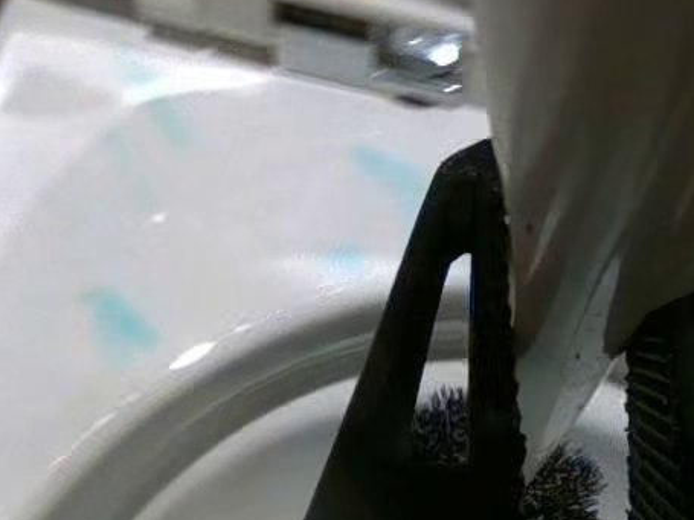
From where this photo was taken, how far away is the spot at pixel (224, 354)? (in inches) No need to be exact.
The camera is 11 in from the spot at pixel (224, 354).
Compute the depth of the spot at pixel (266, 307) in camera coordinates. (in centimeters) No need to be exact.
The depth is 27 cm.
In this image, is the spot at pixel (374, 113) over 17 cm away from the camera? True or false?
True.
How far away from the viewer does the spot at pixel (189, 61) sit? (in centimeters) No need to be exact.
Its depth is about 30 cm.
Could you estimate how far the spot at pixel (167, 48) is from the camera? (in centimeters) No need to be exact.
Maybe 30 cm.
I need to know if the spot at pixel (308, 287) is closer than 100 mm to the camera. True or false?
False.
